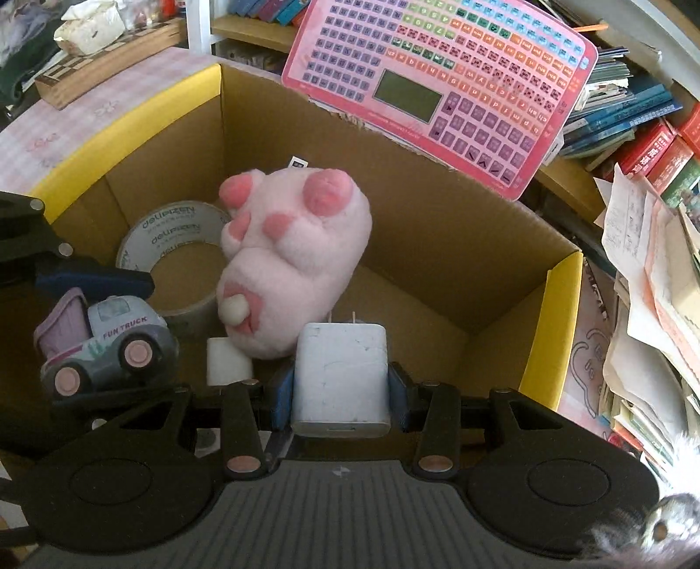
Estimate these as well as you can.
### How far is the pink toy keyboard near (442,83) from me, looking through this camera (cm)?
approx. 28.0 cm

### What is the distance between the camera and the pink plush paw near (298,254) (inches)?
approx. 5.8 in

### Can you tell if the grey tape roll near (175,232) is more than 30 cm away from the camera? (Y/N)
N

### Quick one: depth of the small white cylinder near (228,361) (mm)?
approx. 173 mm

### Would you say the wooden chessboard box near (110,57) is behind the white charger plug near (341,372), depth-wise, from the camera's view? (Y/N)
Y

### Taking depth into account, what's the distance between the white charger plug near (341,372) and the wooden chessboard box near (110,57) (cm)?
approx. 57.6 cm

